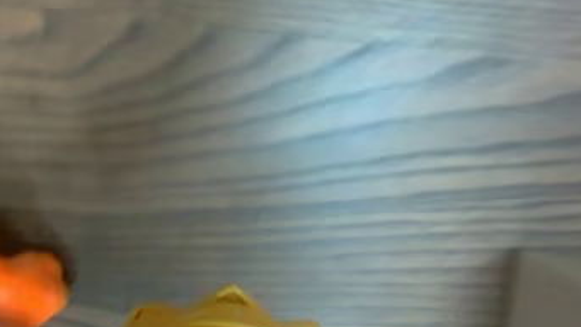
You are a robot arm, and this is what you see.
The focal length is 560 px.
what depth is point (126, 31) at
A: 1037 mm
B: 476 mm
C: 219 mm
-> C
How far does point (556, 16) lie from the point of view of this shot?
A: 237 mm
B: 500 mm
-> A
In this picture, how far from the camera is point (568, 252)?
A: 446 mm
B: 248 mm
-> B
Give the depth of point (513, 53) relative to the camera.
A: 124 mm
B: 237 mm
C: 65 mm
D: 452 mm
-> B
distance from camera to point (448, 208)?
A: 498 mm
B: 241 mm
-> B
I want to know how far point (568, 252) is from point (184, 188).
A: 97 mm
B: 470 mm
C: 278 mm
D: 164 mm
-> D
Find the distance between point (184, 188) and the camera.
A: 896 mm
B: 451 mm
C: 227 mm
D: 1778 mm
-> C
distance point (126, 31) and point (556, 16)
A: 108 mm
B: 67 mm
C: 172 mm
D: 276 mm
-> C
